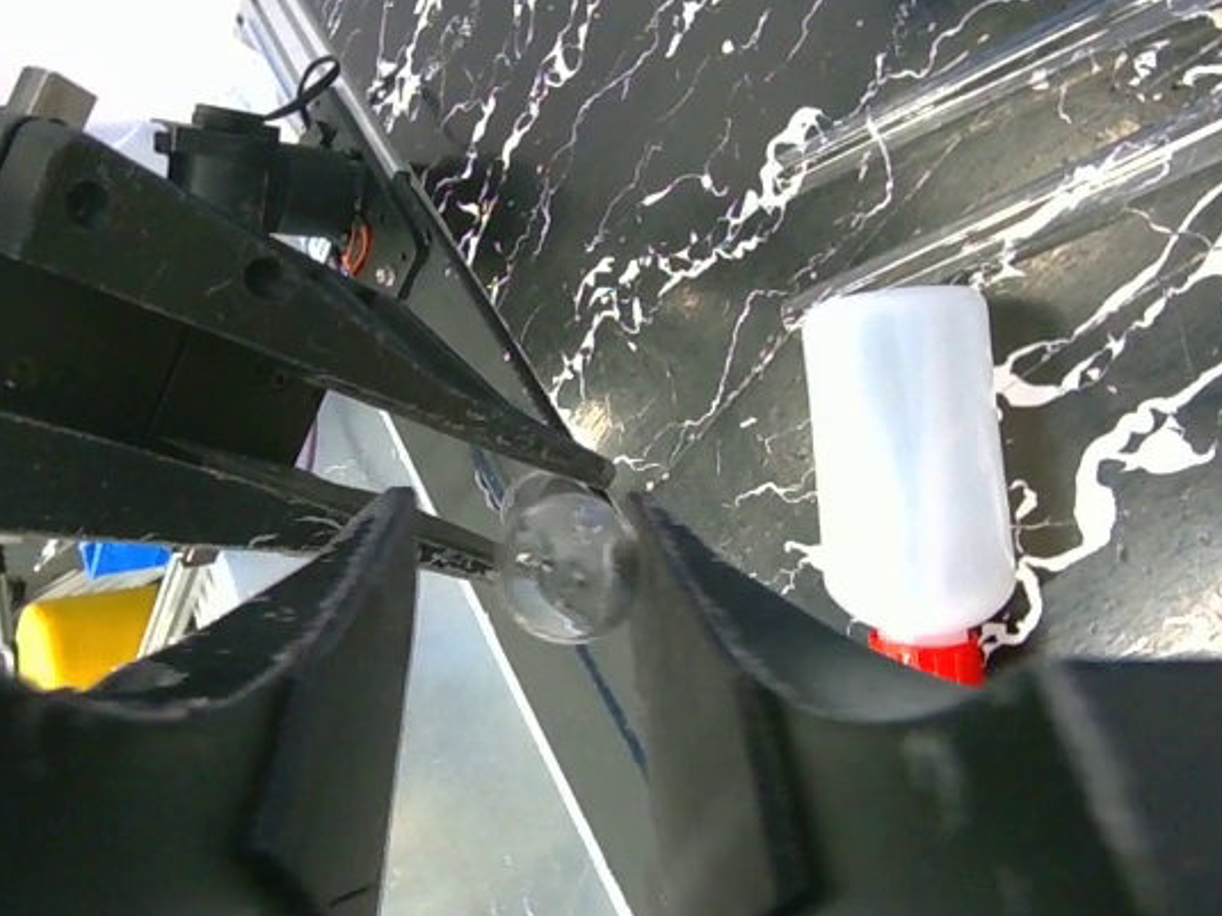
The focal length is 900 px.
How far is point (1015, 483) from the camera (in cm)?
29.9
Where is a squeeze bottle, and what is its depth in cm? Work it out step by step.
Position in the image: (903, 453)
Opposite edges: (818, 499), (1006, 477)
Size in pixels = √((1006 − 818)² + (499 − 477)²) = 189 px
Real size ≈ 5.9 cm
Depth = focal length × real size ÷ size in pixels = 900 × 5.9 ÷ 189 = 28.1 cm
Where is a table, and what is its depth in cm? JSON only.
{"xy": [544, 106], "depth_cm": 48.7}
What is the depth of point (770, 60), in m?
0.373
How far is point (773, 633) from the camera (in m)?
0.085
